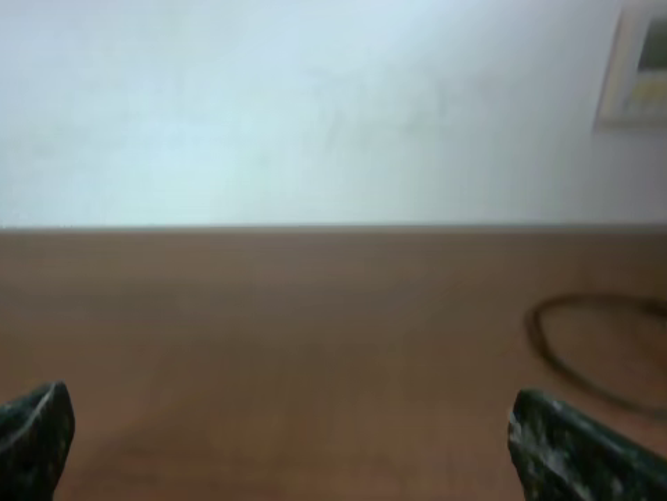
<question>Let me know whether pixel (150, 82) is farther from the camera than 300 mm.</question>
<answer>Yes</answer>
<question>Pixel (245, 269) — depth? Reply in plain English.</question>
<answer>Relative to the camera, pixel (245, 269) sits at a depth of 532 mm.</answer>
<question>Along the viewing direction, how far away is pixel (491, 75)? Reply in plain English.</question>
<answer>Looking through the camera, pixel (491, 75) is about 553 mm away.</answer>
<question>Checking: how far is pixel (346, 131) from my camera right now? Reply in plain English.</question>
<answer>The camera is separated from pixel (346, 131) by 582 mm.</answer>
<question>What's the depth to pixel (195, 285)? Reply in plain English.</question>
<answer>From the viewpoint of this photo, pixel (195, 285) is 499 mm away.</answer>
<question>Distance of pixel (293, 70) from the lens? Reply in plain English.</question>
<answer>Along the camera's viewing axis, pixel (293, 70) is 548 mm out.</answer>
